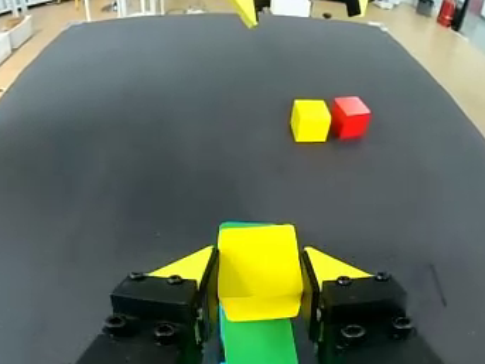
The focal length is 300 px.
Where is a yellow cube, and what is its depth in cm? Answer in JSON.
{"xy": [310, 121], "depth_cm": 27.8}
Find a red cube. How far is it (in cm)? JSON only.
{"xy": [351, 116], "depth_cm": 28.6}
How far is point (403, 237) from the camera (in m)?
0.217
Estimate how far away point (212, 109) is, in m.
0.315
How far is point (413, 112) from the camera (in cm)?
35.3
